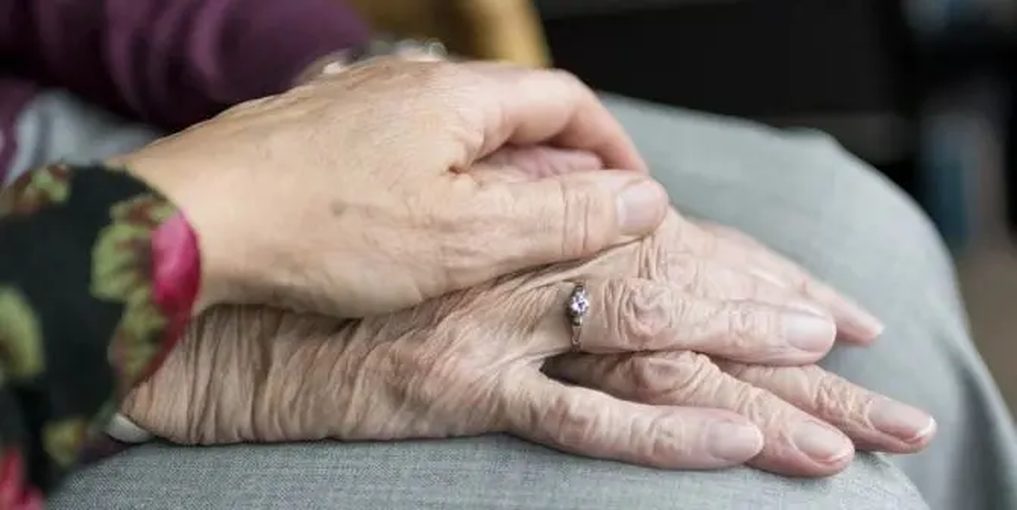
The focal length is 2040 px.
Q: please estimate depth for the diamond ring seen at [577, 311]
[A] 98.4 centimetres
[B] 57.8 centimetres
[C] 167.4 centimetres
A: B
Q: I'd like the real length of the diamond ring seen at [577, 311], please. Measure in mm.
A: 19 millimetres
